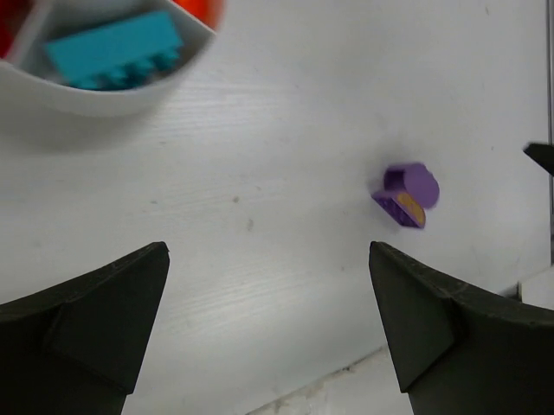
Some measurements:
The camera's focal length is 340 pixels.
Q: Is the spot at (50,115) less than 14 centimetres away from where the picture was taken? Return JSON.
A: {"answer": false}
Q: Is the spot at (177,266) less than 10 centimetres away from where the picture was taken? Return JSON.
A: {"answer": false}
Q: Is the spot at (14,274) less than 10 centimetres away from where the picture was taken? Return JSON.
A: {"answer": false}
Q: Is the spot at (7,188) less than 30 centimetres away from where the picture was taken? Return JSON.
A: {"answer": true}
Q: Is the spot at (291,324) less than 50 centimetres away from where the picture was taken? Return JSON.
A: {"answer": true}
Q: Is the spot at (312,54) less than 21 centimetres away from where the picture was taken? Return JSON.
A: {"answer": false}
